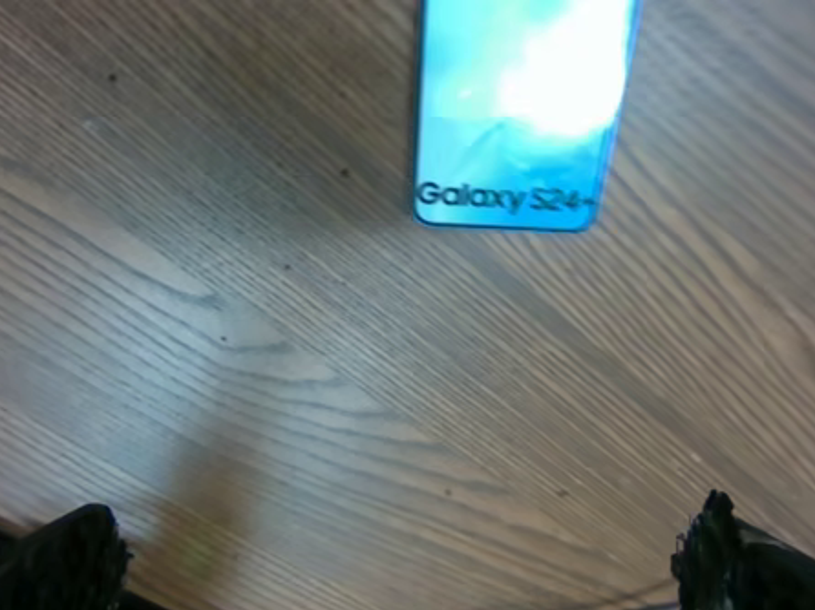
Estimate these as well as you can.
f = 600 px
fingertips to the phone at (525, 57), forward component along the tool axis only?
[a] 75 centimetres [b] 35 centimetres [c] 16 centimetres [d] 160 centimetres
c
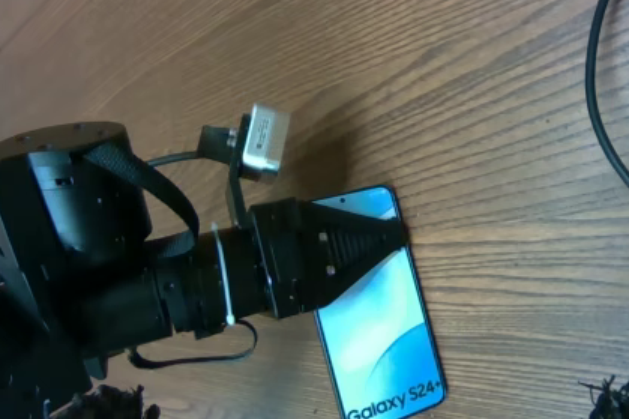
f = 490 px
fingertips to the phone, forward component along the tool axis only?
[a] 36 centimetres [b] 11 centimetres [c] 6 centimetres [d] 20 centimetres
d
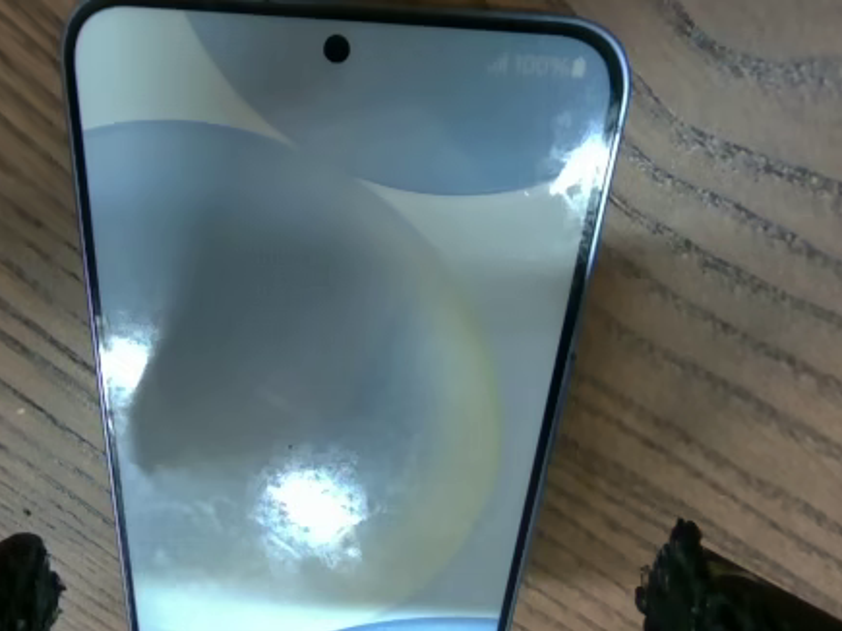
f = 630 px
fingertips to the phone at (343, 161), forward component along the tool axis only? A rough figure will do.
2 centimetres
